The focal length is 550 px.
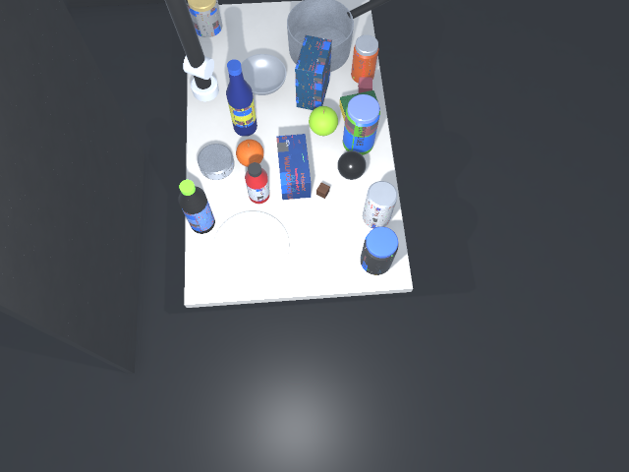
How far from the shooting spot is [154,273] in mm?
2050

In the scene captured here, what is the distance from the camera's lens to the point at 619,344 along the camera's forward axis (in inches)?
77.52

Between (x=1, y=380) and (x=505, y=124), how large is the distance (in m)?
2.165

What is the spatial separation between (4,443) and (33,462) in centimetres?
12.2

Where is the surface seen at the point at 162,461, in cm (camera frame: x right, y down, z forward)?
(-49.9, 74.2, 180.5)

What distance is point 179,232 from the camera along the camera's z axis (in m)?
2.114

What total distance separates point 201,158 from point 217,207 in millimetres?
124

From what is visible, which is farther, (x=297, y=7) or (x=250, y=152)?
(x=297, y=7)

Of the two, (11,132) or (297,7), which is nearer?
(11,132)

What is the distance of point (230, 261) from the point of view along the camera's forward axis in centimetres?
123.8

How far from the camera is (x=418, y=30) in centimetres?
250.5

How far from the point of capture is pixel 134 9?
253.4 centimetres

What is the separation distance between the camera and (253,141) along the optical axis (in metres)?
1.302

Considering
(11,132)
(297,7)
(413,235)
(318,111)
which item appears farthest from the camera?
(413,235)

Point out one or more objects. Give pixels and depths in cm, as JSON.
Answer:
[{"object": "can", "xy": [379, 204], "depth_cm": 117.1}, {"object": "box", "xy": [313, 72], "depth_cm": 126.6}]

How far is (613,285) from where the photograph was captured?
205.3 cm

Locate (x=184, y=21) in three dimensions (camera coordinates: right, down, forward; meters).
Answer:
(-0.274, -0.451, 1.154)

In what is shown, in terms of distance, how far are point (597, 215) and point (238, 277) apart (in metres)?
1.602
